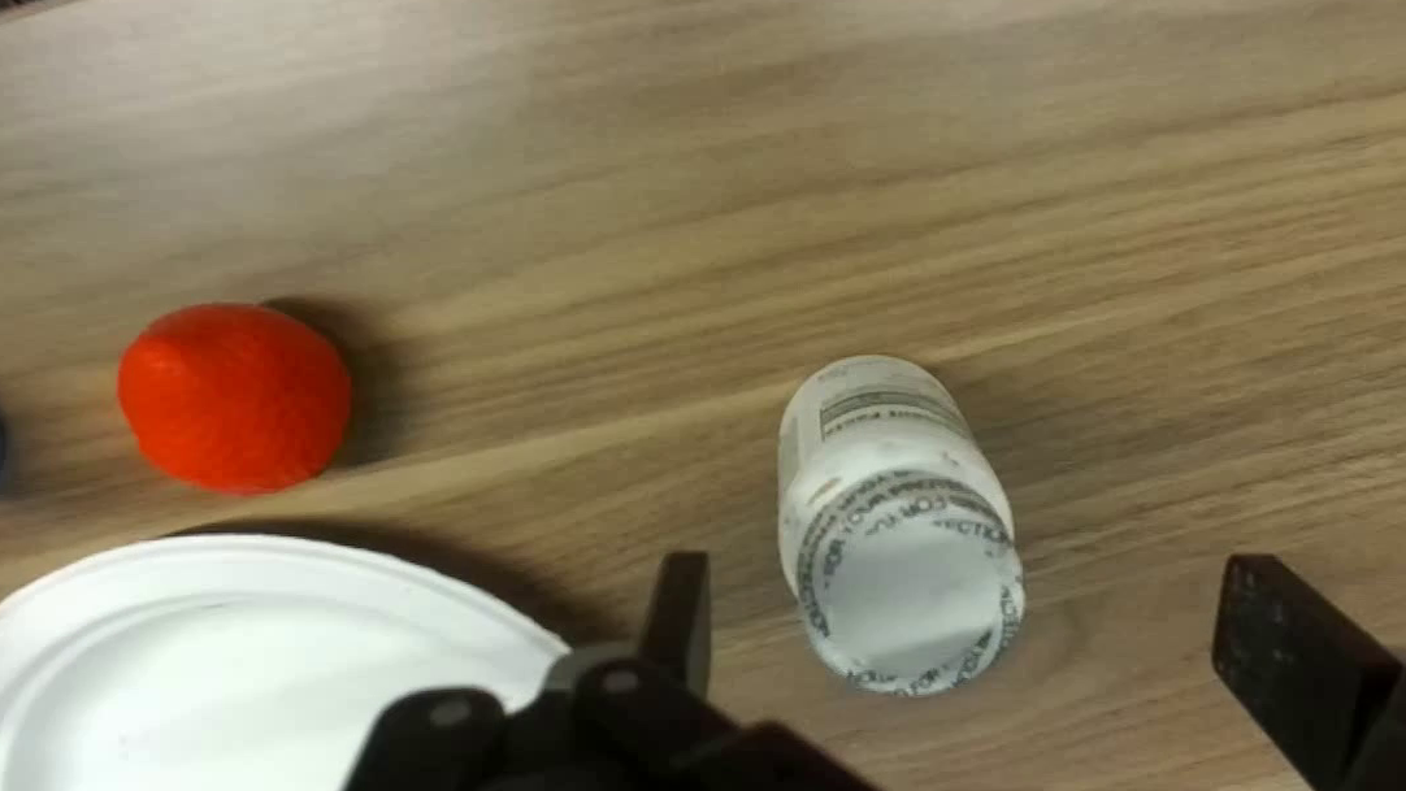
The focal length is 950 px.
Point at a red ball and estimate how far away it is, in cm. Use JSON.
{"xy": [231, 399], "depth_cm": 19.6}
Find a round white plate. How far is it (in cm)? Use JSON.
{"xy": [277, 630], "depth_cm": 25.6}
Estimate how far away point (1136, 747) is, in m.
0.28
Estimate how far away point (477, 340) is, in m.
0.23
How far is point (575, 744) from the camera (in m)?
0.11
